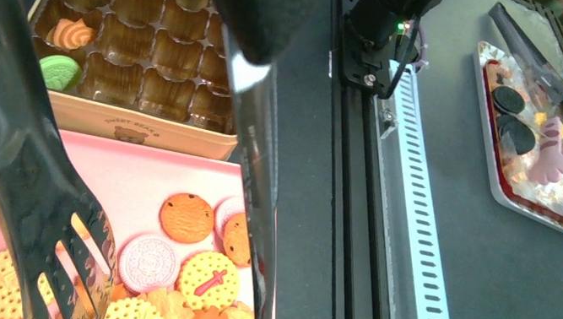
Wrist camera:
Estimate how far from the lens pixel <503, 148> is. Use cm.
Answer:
roughly 47.6 centimetres
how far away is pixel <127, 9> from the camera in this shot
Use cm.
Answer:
roughly 31.6 centimetres
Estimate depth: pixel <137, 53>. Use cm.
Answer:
roughly 31.0 centimetres
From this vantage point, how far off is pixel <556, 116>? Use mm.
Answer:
roughly 520 millimetres
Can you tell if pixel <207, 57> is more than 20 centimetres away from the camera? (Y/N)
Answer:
Y
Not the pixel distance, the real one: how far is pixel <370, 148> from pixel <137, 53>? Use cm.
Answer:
roughly 26.3 centimetres
